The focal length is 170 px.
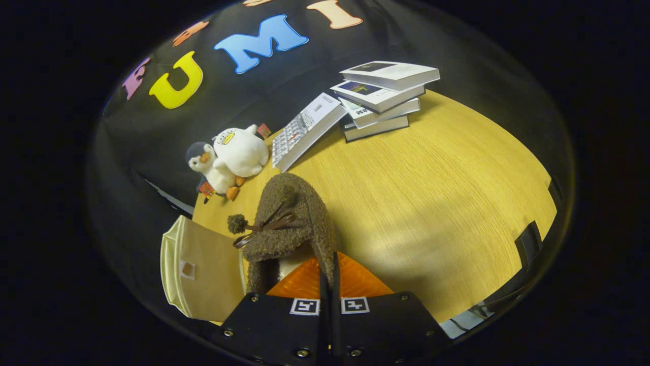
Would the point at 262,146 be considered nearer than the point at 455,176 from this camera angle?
No

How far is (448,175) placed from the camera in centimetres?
23.5

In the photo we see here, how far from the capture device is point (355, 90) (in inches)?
13.43

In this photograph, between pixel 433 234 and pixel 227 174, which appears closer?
pixel 433 234

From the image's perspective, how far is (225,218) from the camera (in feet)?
1.507

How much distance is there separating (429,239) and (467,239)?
2.52 inches

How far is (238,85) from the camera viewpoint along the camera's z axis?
0.497 meters

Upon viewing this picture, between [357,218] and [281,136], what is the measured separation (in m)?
0.385

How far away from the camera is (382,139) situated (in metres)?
0.353

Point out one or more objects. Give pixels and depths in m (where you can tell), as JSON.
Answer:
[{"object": "fuzzy brown shoe", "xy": [292, 229]}, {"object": "book", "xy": [307, 131], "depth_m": 0.372}, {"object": "storage box", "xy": [200, 270], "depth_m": 0.207}]

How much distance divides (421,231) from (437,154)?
17.3cm

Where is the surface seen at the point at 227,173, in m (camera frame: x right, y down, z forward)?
(-0.329, -0.061, 0.465)

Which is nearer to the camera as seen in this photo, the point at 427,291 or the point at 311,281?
the point at 311,281

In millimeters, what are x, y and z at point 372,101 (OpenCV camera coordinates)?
(85, -199, 278)

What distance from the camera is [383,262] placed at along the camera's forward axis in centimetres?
21.6

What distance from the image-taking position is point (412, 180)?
26.7 cm

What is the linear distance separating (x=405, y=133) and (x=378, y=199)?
19.1 centimetres

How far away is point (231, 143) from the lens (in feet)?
1.403
